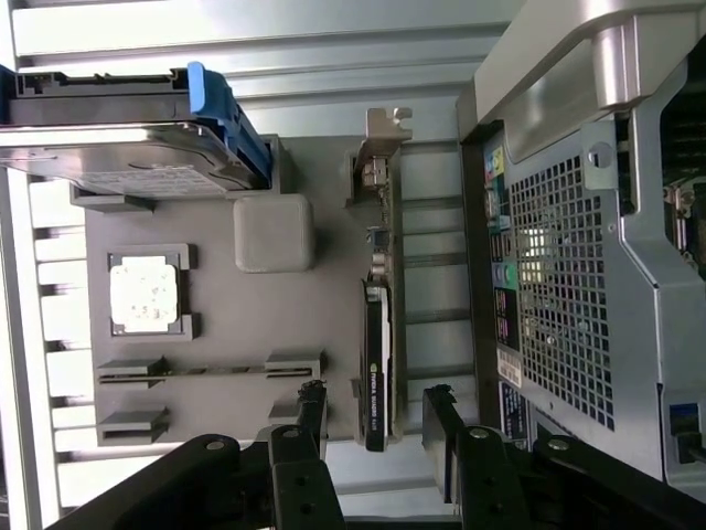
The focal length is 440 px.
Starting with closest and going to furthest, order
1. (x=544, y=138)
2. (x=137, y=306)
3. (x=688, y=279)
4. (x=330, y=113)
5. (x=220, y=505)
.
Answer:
(x=220, y=505)
(x=688, y=279)
(x=544, y=138)
(x=137, y=306)
(x=330, y=113)

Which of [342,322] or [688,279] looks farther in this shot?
[342,322]

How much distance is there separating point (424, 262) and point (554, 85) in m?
0.136

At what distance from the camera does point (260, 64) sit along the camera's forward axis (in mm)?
303

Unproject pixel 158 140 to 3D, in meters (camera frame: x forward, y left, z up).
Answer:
(0.157, 0.071, 0.047)

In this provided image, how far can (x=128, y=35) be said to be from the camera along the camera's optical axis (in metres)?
0.301

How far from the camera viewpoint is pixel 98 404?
0.980 feet

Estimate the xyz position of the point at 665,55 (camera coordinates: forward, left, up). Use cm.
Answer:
(14.0, -10.3, 7.0)

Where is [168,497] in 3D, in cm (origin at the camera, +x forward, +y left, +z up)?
(8.4, 3.6, -4.4)

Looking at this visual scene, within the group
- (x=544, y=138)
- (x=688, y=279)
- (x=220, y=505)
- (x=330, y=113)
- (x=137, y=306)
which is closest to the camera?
(x=220, y=505)

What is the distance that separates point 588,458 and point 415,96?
0.871 ft

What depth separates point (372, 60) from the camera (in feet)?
0.996

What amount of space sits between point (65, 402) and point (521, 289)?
0.319 metres

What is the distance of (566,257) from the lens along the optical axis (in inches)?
7.63

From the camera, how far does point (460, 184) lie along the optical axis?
0.307 m

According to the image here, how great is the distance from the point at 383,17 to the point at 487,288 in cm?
20.2

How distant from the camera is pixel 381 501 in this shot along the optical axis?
0.311m

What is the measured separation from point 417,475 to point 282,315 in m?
0.150

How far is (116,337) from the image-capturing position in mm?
286

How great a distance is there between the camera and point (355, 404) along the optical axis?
11.94 inches

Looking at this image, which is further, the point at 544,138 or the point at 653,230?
the point at 544,138

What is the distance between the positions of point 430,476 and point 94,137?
292 millimetres

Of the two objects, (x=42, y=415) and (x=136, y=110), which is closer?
(x=136, y=110)
